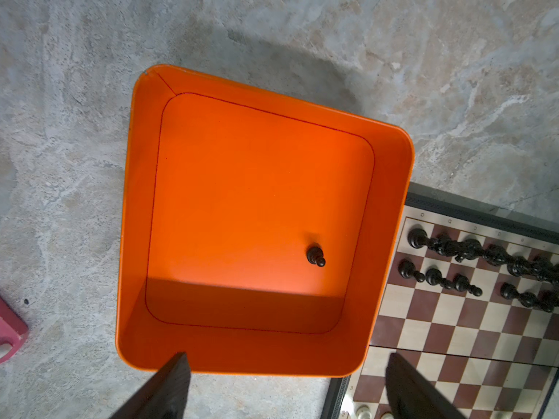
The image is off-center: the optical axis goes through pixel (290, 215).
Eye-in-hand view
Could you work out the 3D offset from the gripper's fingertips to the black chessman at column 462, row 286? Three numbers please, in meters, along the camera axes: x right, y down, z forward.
[0.173, 0.007, 0.147]
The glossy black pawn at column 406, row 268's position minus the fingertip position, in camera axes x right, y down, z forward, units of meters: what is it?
[0.113, -0.012, 0.136]
